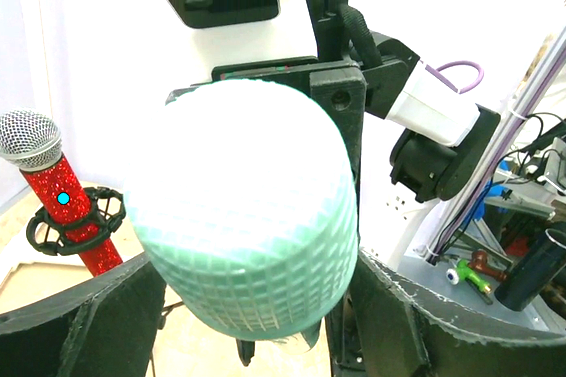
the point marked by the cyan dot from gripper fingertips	0.28m
